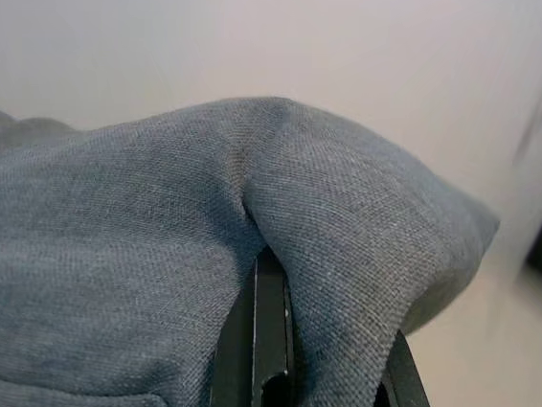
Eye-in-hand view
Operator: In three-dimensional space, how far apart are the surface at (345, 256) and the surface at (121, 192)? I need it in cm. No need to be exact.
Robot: Approximately 7 cm
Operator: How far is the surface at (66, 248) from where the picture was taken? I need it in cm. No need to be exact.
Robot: Approximately 10 cm
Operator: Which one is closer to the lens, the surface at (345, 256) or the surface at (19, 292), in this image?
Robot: The surface at (345, 256)
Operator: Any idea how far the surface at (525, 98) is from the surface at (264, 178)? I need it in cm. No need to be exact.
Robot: Approximately 104 cm
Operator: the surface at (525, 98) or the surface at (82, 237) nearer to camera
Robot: The surface at (82, 237)
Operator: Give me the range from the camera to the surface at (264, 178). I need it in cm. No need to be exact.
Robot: Approximately 10 cm
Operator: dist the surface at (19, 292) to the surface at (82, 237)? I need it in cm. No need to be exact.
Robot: Approximately 2 cm
